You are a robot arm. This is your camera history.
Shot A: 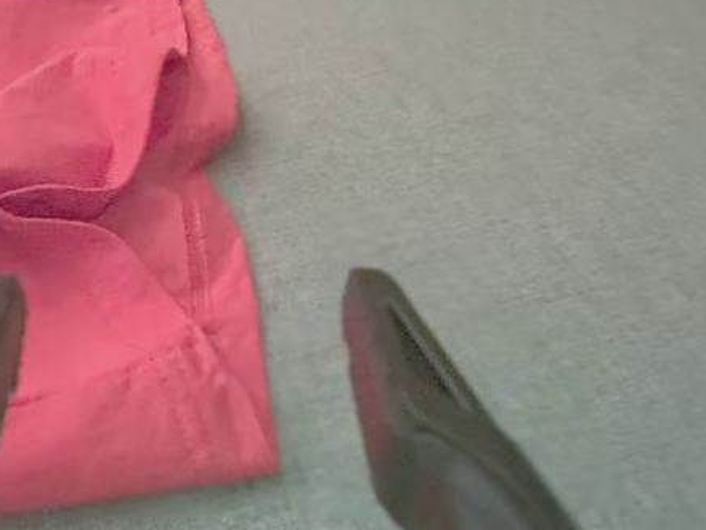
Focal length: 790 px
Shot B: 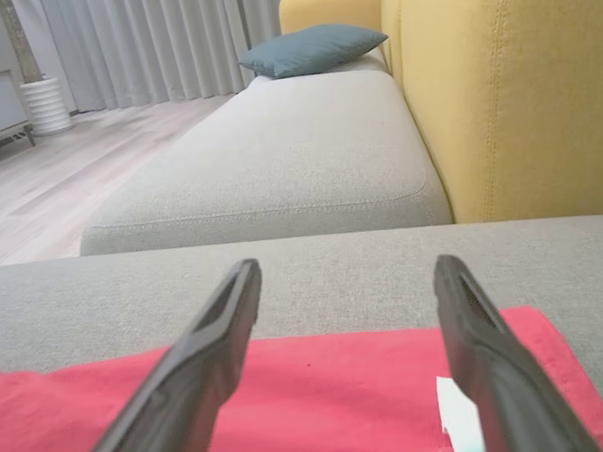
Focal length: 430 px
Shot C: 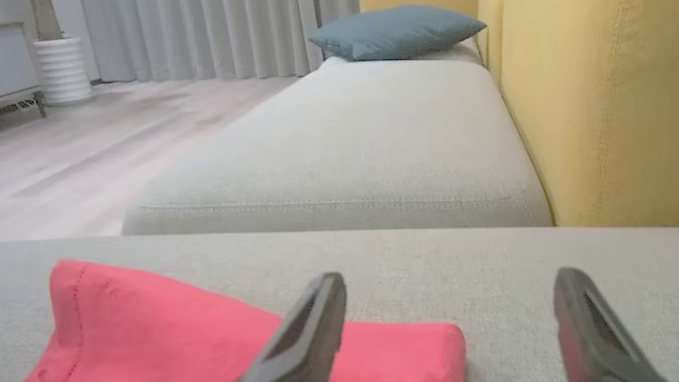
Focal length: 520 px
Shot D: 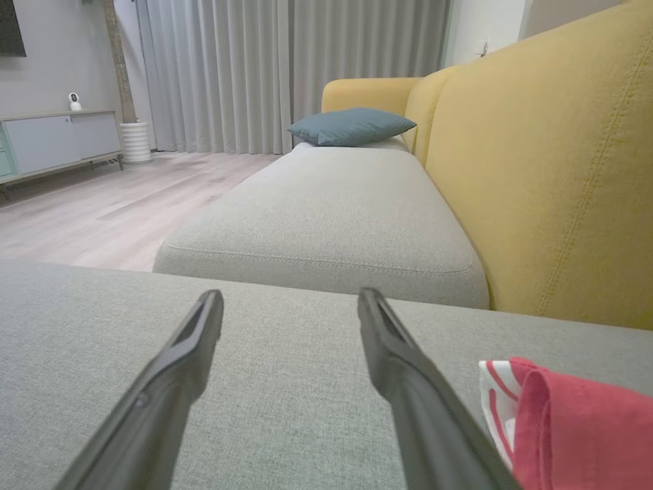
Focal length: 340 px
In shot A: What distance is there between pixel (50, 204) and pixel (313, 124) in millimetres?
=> About 99 mm
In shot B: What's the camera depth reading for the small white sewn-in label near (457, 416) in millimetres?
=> About 179 mm
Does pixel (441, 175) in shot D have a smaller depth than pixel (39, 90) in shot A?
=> No
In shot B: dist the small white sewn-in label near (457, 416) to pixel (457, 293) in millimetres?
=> About 115 mm
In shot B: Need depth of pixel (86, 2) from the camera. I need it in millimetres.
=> About 3653 mm
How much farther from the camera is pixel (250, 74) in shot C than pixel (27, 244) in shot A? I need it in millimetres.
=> 3851 mm
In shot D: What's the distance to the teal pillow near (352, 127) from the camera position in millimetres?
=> About 1562 mm
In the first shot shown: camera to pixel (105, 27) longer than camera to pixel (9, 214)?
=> Yes
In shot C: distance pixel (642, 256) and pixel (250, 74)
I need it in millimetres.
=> About 3883 mm
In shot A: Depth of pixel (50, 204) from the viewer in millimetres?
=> About 198 mm
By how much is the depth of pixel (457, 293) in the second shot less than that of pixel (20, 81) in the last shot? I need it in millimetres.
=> 2111 mm
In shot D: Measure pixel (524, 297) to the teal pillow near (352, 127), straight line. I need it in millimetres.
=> About 1244 mm
